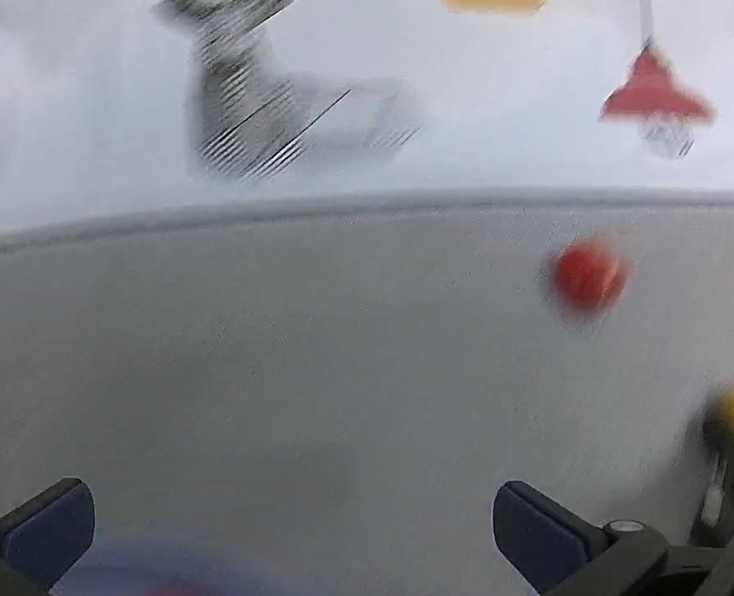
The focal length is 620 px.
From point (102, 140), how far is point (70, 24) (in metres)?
0.084

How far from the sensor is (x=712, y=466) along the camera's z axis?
237 millimetres

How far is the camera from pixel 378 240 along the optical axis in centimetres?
29.7

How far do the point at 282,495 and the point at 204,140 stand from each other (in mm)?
196

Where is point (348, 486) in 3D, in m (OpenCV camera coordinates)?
(-0.007, 0.074, 0.235)

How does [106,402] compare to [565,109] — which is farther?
[565,109]

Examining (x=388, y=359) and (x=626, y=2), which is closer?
(x=388, y=359)

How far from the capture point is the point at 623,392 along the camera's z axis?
0.257 metres

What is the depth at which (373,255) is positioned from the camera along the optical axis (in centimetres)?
29.2

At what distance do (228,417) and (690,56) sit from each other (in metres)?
0.349

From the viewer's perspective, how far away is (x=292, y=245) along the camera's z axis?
295 mm

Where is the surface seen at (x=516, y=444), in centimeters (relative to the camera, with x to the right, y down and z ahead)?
(6.3, 6.0, 24.5)

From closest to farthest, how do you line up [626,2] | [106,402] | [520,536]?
[520,536] < [106,402] < [626,2]

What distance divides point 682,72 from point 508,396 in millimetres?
247

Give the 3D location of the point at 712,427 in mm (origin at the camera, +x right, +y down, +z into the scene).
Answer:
(158, 55, 244)

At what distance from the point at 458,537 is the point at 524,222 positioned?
0.158 m

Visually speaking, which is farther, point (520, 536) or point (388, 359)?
point (388, 359)

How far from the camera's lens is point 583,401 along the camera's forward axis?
25.5 centimetres

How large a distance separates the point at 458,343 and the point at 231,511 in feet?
0.394

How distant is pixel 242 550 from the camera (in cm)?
22.0

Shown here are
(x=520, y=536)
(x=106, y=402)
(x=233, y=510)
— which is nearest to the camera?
(x=520, y=536)

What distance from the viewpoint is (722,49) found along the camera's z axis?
13.12 inches

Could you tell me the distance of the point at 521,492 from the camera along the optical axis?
0.128 meters
